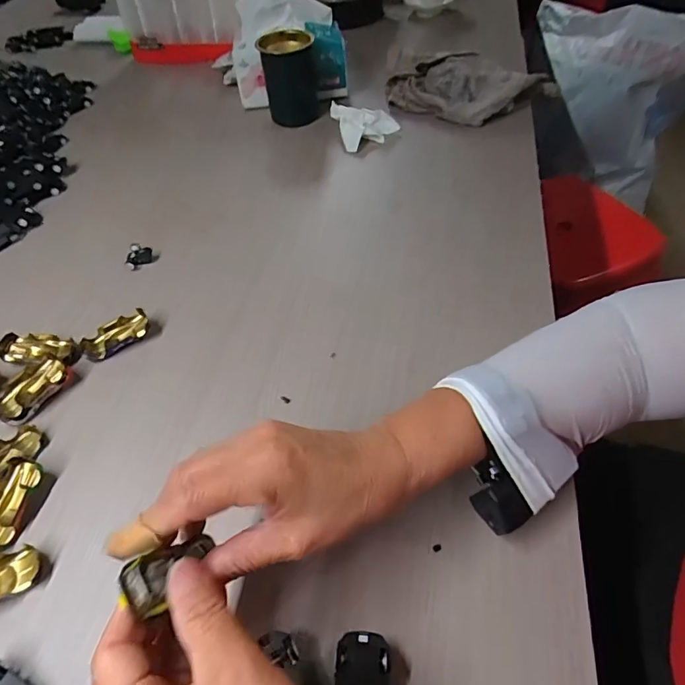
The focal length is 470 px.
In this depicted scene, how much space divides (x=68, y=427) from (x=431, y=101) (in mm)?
603

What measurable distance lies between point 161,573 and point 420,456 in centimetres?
14.6

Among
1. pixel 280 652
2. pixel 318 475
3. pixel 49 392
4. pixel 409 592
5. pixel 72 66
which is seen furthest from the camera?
pixel 72 66

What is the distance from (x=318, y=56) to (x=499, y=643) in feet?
2.309

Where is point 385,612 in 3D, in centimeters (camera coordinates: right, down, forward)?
(2.7, 16.7, 29.2)

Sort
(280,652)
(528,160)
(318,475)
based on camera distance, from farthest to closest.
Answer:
1. (528,160)
2. (280,652)
3. (318,475)

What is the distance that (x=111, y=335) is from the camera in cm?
44.3

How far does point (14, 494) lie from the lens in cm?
35.2

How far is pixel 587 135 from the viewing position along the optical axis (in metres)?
1.012

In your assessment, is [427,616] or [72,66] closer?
[427,616]

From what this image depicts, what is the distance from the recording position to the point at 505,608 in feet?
0.955

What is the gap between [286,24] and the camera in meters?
0.656

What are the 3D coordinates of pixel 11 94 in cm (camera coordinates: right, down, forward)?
(-49.4, -37.0, 70.7)

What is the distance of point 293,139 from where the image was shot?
2.187 ft

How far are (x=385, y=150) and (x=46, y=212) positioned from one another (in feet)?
1.423

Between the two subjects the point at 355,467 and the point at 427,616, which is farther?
the point at 427,616

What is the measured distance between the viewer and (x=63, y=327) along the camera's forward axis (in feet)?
1.561

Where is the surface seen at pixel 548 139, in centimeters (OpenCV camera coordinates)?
(44.3, -43.6, 101.7)

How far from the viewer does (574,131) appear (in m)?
1.015

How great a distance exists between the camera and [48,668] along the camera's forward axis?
284 mm

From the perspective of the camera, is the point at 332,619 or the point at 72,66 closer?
the point at 332,619

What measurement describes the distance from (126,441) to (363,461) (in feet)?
0.783

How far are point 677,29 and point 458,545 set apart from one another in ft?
3.667
